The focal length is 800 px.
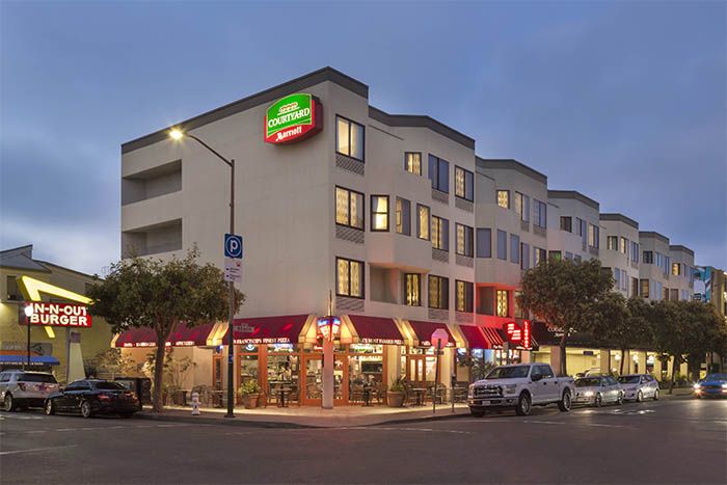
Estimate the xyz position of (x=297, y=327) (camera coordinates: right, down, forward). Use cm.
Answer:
(-273, 352, 3300)

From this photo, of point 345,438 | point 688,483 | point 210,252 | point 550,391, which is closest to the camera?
point 688,483

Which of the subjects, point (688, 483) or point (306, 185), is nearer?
point (688, 483)

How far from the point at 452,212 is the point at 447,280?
3.68 meters

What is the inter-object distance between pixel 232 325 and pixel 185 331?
1021cm

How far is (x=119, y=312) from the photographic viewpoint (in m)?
30.6

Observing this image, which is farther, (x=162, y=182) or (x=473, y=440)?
(x=162, y=182)

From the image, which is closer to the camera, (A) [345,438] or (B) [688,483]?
(B) [688,483]

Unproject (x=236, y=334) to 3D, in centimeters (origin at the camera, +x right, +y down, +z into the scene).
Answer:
(-550, 400, 3453)

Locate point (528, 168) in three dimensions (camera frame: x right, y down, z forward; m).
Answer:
(10.87, -4.87, 52.72)

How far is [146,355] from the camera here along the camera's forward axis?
1543 inches

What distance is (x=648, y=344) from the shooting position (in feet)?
197

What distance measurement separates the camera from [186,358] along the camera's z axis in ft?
125

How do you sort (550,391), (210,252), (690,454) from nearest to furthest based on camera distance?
(690,454) < (550,391) < (210,252)

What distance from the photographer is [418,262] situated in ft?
124

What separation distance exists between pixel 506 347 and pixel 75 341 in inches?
820

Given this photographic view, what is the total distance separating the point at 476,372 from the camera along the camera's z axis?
140 ft

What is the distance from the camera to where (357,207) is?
36.0 m

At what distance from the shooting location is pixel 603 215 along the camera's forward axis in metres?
68.2

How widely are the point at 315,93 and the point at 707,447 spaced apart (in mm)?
23084

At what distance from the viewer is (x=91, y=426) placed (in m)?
23.5

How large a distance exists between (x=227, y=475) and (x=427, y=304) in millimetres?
27431

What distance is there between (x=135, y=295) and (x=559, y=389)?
55.6ft
